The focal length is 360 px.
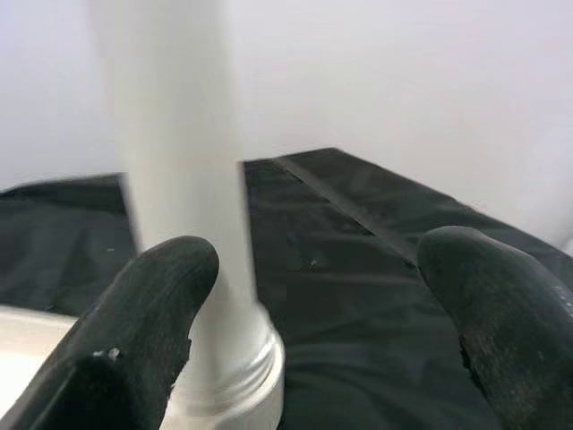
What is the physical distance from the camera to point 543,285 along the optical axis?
6.4cm

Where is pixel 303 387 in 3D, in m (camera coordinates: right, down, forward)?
(0.008, 0.080, 0.162)

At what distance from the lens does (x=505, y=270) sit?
6.9cm

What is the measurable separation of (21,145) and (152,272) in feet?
1.15

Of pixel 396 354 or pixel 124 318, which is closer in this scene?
pixel 124 318

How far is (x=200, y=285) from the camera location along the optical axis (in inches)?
3.34

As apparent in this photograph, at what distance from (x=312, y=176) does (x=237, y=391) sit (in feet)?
1.01

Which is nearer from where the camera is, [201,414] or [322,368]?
[201,414]

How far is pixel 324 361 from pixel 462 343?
10.4cm

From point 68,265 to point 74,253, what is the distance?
15mm

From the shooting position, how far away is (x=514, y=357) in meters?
0.07

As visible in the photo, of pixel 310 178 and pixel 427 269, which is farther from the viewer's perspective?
pixel 310 178

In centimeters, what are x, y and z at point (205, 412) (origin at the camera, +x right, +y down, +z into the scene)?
(-2.7, 6.8, 12.0)

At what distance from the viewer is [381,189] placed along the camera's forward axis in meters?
0.39

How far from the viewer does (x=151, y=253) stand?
8.0 cm

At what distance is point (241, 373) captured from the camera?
0.13m

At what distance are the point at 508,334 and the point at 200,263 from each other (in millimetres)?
65

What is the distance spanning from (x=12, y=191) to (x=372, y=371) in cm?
36.2

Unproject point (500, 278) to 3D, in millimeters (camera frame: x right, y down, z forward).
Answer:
(41, 13, 69)

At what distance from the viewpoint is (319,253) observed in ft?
0.90

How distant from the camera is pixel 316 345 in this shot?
0.19 meters

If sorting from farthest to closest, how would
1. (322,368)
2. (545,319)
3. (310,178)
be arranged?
(310,178)
(322,368)
(545,319)

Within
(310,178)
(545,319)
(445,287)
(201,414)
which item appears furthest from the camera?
(310,178)
